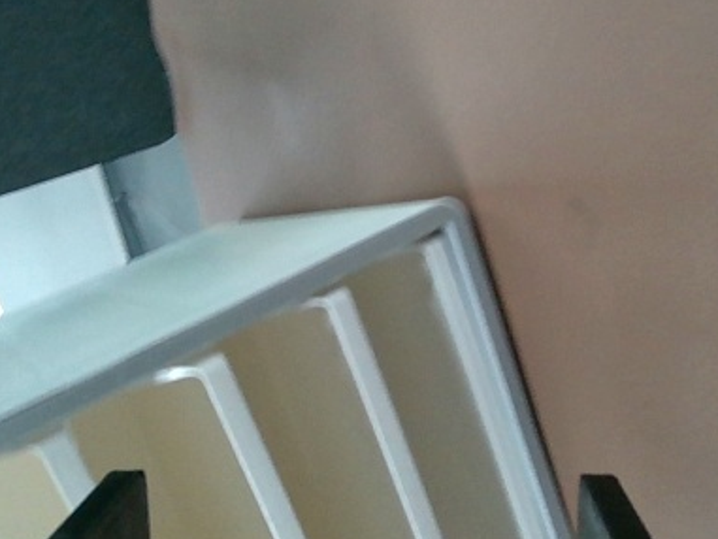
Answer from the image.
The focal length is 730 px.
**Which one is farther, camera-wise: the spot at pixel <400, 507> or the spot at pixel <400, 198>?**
The spot at pixel <400, 198>.

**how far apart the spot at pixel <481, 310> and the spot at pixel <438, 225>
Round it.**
2 inches.

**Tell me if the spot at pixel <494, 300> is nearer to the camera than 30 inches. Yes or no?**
Yes.

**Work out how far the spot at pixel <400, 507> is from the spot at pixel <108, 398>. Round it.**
6 inches.

